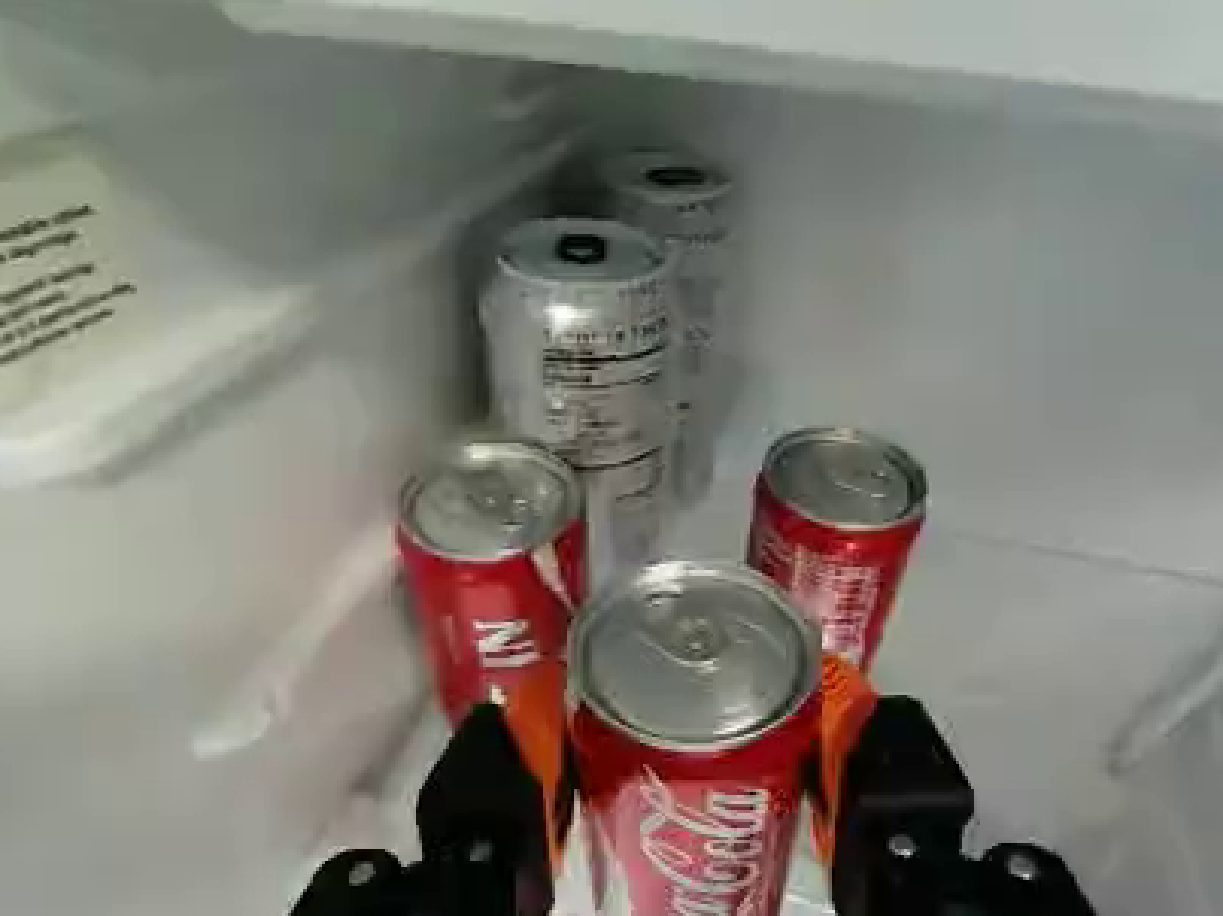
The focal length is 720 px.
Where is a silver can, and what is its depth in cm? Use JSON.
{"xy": [581, 286], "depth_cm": 21.6}
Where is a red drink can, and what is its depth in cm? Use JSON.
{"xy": [696, 659], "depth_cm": 13.6}
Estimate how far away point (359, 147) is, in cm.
18.0
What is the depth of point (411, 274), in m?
0.212
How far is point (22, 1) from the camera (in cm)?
10.3
